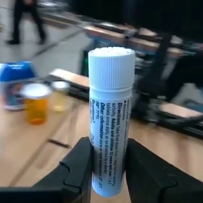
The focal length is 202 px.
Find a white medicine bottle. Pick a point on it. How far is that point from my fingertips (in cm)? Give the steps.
Where the fingertips would meet: at (111, 148), depth ≈ 11.0 cm
White medicine bottle: at (110, 112), depth ≈ 8.5 cm
Forward = object depth - fingertip depth = 8.5 - 11.0 = -2.5 cm
Right of the fingertips ≈ -0.3 cm
Down from the fingertips ≈ -2.0 cm
Distance = √(forward² + right² + down²) = √((-2.5)² + (-0.3)² + (-2.0)²) = 3.2 cm
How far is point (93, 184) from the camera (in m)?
0.104
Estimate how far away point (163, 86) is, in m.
0.631
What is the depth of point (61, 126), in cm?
38.1
